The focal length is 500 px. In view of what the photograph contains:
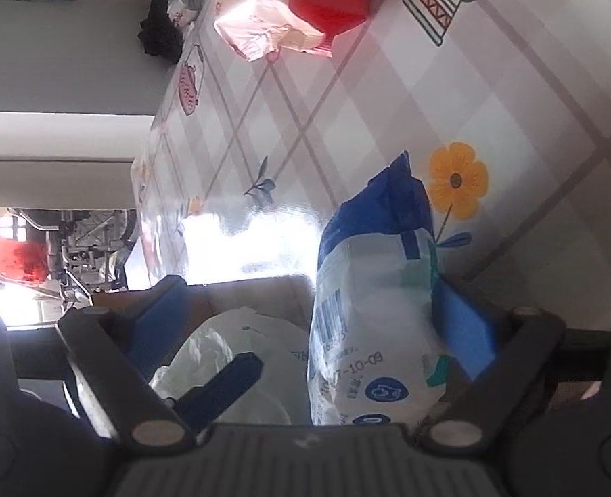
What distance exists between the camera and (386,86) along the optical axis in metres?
0.265

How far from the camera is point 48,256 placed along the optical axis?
7.563ft

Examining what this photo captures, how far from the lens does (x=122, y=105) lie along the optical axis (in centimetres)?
175.4

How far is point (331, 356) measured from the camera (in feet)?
0.413

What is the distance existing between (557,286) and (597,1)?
11.7 cm

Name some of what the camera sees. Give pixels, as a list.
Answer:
- crumpled white bag (228, 351)

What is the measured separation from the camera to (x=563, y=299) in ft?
0.623

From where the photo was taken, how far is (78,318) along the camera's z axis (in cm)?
8.9

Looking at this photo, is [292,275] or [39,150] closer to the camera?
[292,275]

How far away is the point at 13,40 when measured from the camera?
1614mm

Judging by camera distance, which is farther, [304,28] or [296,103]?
[296,103]

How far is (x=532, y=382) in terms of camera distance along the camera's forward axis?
71 mm

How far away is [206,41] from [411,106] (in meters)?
0.306

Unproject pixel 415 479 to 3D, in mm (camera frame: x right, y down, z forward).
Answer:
(12, 27, 53)

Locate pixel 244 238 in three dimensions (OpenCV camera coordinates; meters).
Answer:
(-0.053, -0.009, 0.434)

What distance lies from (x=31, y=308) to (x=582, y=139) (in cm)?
338.7

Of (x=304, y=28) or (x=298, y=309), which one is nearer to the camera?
(x=304, y=28)

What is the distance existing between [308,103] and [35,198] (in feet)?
5.942
